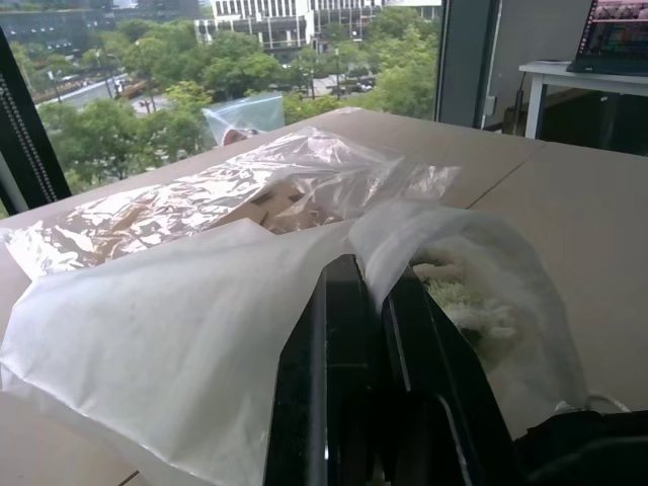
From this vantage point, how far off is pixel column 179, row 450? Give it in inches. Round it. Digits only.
3
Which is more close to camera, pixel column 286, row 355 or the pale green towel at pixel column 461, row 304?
pixel column 286, row 355
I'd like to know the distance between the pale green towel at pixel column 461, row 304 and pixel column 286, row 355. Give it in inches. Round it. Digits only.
2
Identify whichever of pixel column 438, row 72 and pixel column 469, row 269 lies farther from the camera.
pixel column 438, row 72
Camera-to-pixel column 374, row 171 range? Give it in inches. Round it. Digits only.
15
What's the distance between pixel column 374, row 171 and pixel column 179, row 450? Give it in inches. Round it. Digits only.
13
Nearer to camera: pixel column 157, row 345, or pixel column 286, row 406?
pixel column 286, row 406
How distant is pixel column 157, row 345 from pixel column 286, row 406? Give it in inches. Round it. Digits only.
2
